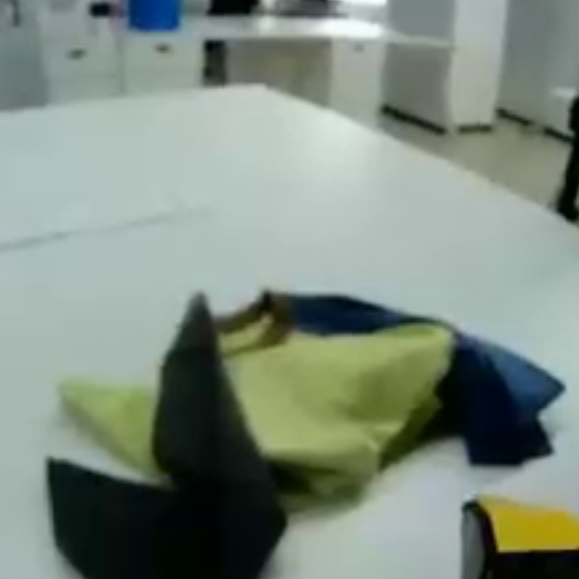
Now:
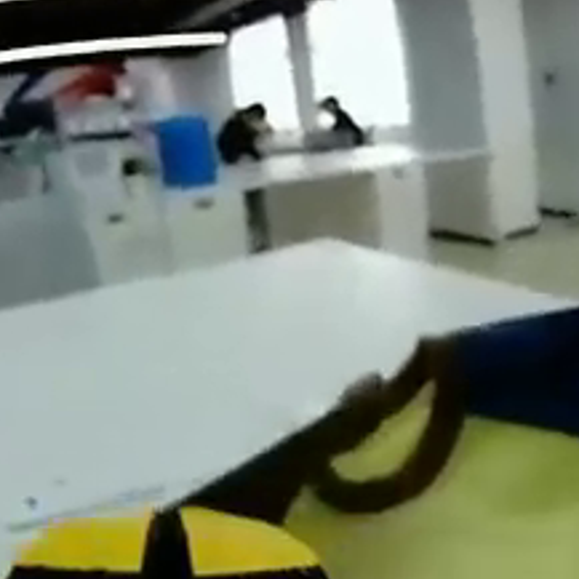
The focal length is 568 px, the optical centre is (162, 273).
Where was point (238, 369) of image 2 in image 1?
[152, 168]
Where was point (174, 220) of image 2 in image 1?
[133, 59]
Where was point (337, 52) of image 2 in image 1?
out of view
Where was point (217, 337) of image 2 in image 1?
[142, 146]
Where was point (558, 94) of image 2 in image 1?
[535, 7]
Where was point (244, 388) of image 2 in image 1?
[153, 180]
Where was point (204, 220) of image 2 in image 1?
[161, 61]
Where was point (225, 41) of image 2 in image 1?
out of view
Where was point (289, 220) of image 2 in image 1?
[245, 71]
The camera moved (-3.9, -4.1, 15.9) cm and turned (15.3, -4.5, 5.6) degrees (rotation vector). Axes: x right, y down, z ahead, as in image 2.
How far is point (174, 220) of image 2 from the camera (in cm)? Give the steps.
Match in image 1: (133, 59)
Lens distortion: too large to triangulate
Estimated depth ≈ 241.0 cm
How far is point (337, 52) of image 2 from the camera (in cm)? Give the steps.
Match in image 1: out of view, so can't triangulate
Estimated depth ≈ 527.2 cm
